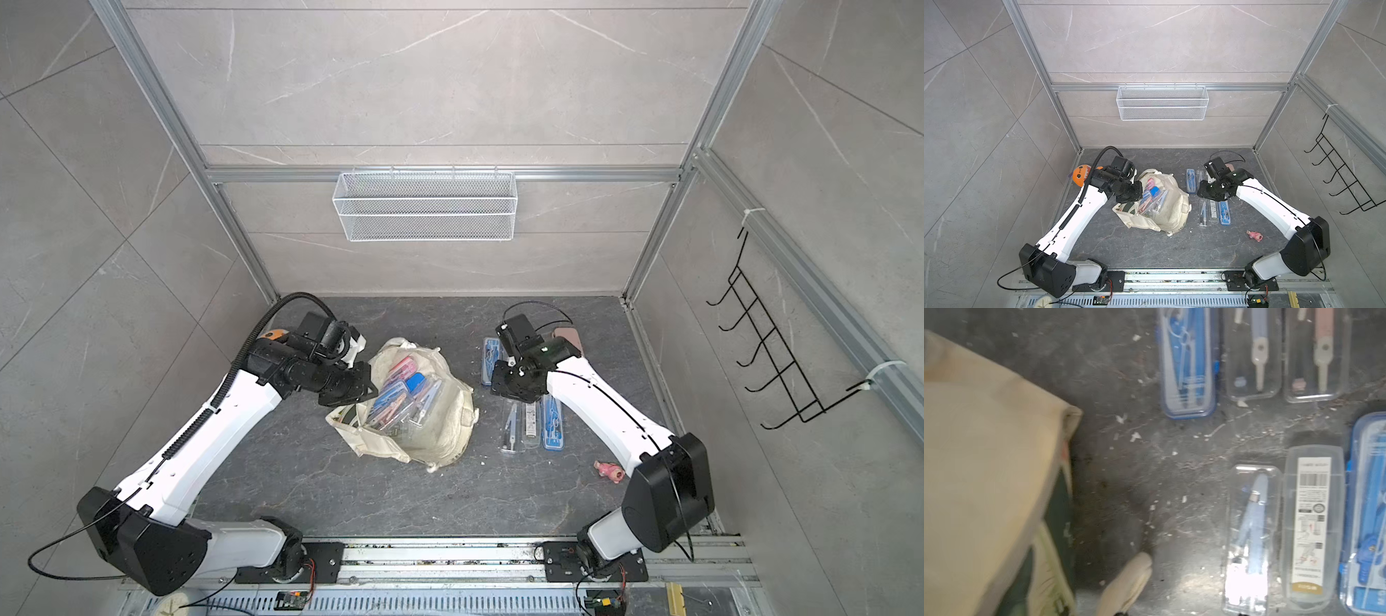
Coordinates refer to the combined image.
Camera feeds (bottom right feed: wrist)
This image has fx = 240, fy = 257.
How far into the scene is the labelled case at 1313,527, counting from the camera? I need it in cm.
approx. 20.9 cm
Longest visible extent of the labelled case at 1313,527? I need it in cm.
approx. 14.5 cm
